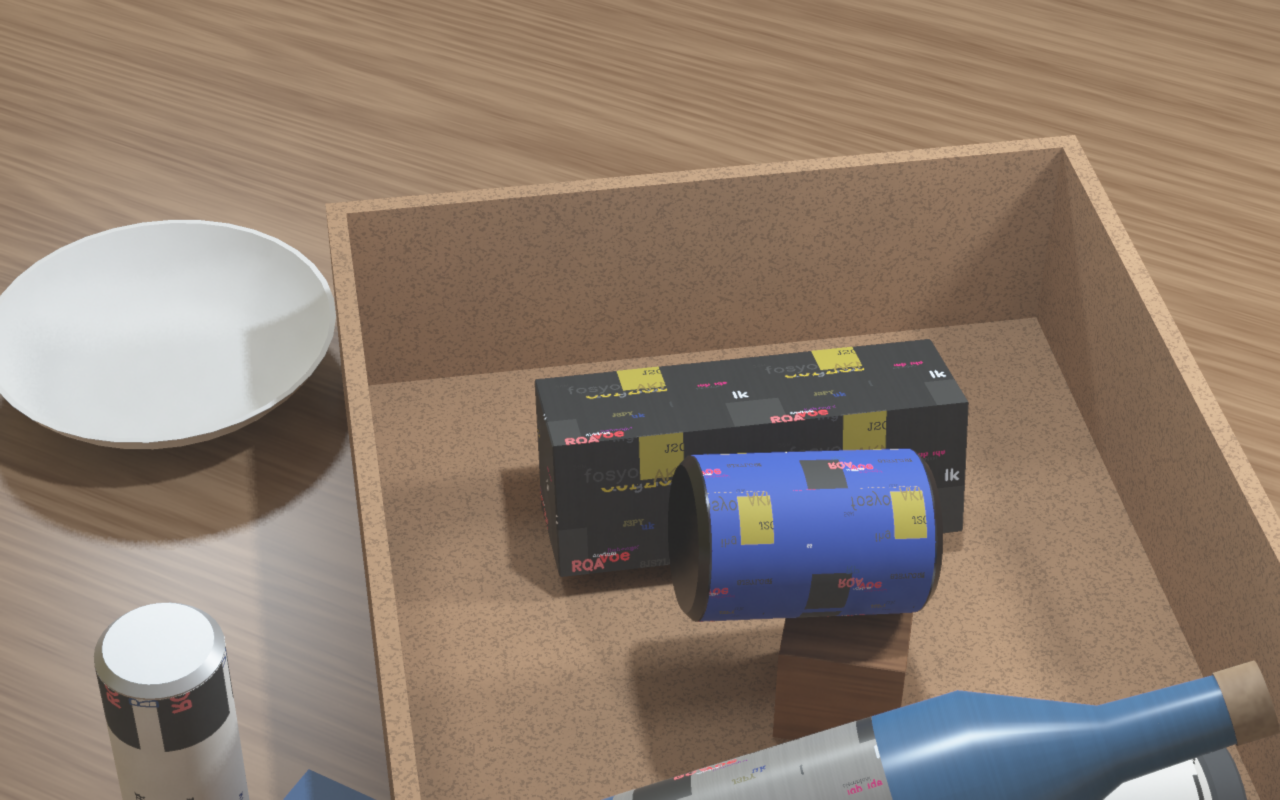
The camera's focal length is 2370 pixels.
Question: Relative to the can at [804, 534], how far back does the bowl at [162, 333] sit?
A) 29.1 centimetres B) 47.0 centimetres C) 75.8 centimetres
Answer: A)

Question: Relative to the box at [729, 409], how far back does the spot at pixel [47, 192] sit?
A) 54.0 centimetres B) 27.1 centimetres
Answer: B)

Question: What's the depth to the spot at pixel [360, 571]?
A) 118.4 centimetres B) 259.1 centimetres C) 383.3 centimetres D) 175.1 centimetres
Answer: A)

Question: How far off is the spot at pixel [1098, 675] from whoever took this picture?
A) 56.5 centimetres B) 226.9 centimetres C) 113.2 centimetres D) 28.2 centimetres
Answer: C)

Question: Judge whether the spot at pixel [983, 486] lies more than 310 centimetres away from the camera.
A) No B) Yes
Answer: A)

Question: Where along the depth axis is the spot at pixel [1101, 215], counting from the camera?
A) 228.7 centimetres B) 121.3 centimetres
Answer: B)

